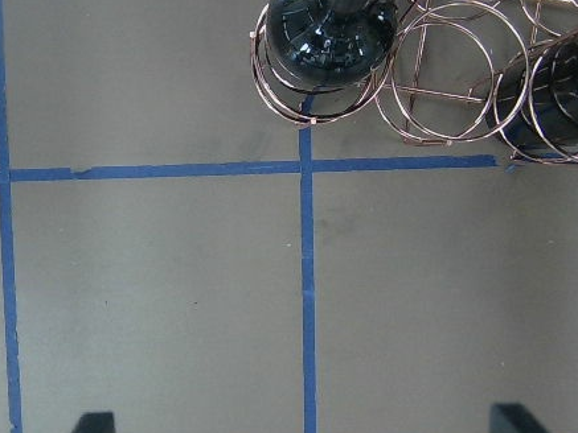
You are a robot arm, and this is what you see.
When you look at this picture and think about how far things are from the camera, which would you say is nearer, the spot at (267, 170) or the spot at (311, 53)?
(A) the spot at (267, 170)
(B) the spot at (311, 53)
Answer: B
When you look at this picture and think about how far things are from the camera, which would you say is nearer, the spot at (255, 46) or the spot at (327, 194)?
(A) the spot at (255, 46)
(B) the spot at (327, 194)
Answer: A
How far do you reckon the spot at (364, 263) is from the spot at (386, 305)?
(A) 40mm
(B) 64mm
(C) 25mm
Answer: A
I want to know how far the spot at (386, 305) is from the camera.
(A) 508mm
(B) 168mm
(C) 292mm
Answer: A
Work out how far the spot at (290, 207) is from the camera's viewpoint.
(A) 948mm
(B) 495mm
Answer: B
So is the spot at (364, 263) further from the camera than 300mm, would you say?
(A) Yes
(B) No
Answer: A
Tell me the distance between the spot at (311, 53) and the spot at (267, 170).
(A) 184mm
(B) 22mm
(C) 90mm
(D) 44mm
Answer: A
